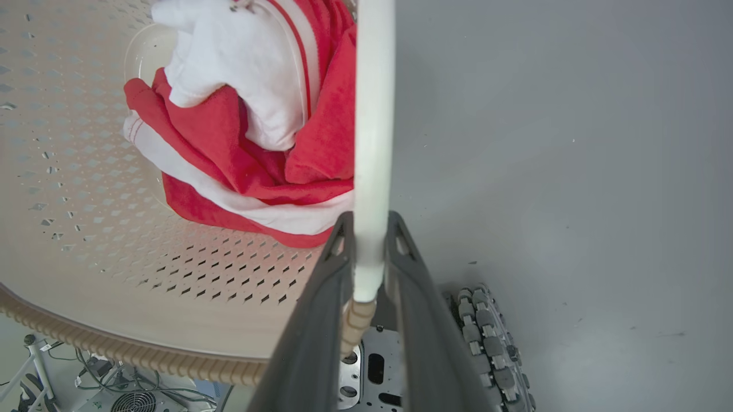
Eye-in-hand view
If I'm looking through this camera, how far away is point 539,329?
(1) 1042 millimeters
(2) 705 millimeters
(3) 476 millimeters
(4) 1542 millimeters
(3)
What's the range from the camera to point 487,280?
(1) 968 millimeters
(2) 470 millimeters
(2)
Point 452,155 — depth?
(1) 420 millimeters
(2) 252 millimeters
(1)
